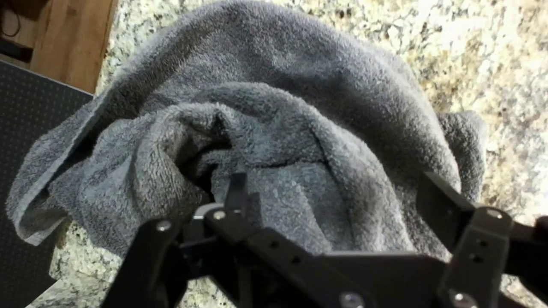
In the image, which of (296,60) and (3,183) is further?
(3,183)

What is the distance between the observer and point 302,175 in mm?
186

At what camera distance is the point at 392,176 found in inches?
8.64

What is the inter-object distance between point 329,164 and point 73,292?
0.982ft

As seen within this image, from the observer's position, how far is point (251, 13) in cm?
26.0

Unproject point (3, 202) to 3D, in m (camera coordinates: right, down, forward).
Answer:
(-1.071, 0.186, 1.238)

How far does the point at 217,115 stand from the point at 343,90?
9.9cm

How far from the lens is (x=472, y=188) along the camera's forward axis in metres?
0.27

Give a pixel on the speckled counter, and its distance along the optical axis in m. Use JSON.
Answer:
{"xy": [509, 64], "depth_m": 0.284}

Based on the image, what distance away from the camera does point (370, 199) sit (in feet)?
0.54

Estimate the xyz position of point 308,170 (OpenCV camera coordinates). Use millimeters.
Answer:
(19, 9, 185)

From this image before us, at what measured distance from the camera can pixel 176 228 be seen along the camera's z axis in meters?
0.11

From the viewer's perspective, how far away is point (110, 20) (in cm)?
111.5

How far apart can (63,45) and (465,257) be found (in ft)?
4.58

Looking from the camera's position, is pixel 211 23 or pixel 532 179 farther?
pixel 532 179

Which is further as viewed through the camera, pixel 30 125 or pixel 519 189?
pixel 30 125

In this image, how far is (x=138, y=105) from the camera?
297 mm

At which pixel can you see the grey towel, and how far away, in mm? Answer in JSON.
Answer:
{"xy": [274, 128], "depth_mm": 194}

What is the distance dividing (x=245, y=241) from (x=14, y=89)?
144.0 centimetres
